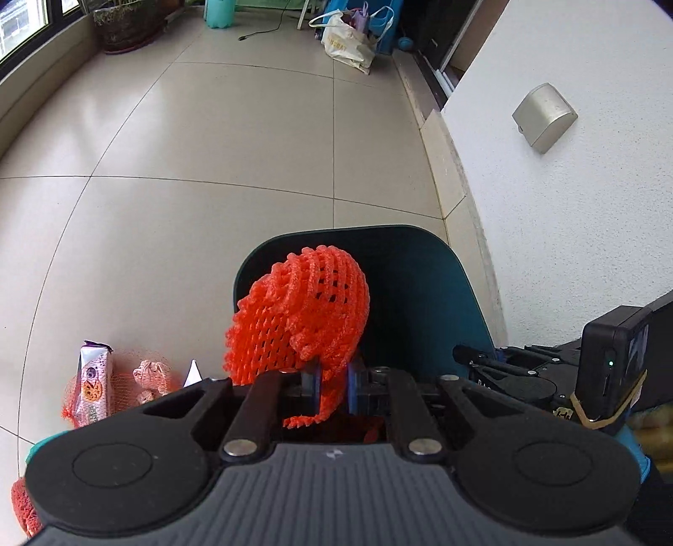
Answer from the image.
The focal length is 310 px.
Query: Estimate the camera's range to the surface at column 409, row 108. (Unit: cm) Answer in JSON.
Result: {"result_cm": 102.4}
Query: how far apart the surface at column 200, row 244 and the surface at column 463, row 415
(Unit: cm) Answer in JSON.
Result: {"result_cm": 57.7}
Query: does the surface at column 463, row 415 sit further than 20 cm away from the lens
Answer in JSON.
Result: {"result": false}
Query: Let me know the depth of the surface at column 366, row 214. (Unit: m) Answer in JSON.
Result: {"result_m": 0.713}
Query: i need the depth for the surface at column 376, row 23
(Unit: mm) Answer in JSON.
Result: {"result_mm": 982}
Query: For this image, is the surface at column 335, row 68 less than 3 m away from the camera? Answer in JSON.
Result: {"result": true}
